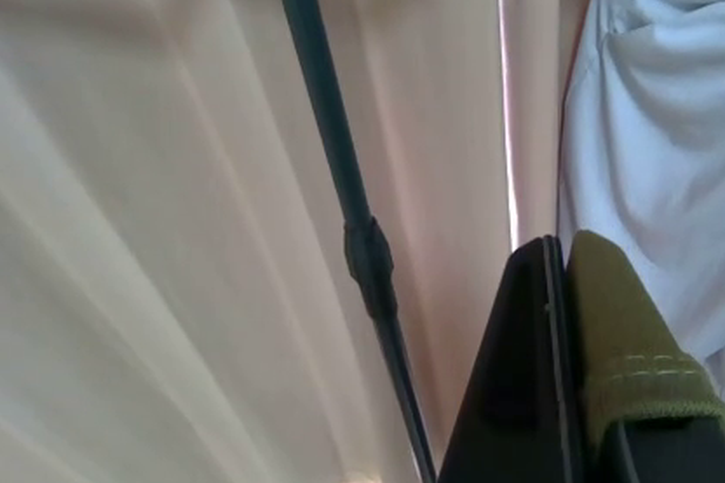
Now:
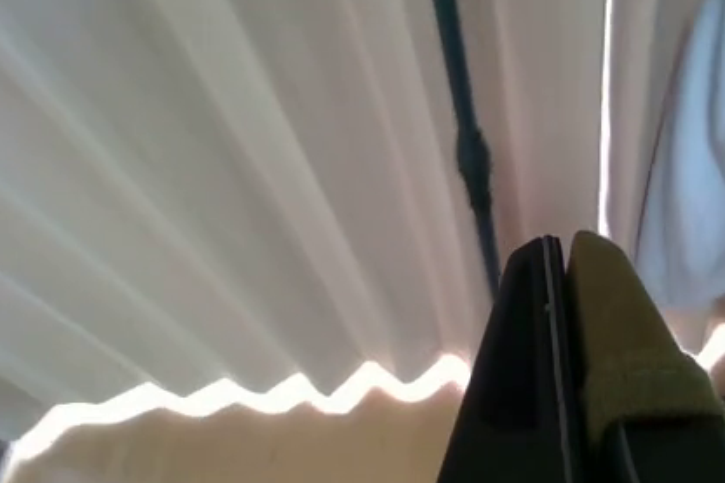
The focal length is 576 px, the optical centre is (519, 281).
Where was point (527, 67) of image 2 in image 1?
[420, 149]
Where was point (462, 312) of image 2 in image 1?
[367, 440]
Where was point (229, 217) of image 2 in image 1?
[47, 364]
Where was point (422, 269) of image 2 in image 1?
[315, 394]
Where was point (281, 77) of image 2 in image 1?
[104, 180]
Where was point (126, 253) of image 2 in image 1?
out of view
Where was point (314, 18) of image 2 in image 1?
[146, 105]
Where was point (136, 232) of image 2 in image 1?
out of view
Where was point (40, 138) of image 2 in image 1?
out of view
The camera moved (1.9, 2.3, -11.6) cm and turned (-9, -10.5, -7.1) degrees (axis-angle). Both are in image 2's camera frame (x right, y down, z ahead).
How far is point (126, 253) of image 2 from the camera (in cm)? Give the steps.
Match in image 1: out of view, so can't triangulate
Estimated depth: about 93.4 cm
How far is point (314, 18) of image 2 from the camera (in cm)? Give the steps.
Match in image 1: (146, 105)
Lens distortion: small
Corrected for the turn = (146, 105) rotated by (9, 10.5, 7.1) degrees = (291, -16)
Shift in y = -16 - 18 = -34 px
Pixels from centre = -16 - 281 = -297 px
Depth = (focal length * move down - pixels from centre * move ahead) / shift = (576 * 2.3 - (-297) * (-11.6)) / (-34) = (1324.8 - 3445.2) / (-34) = -2120.4 / (-34) = 62.4 cm
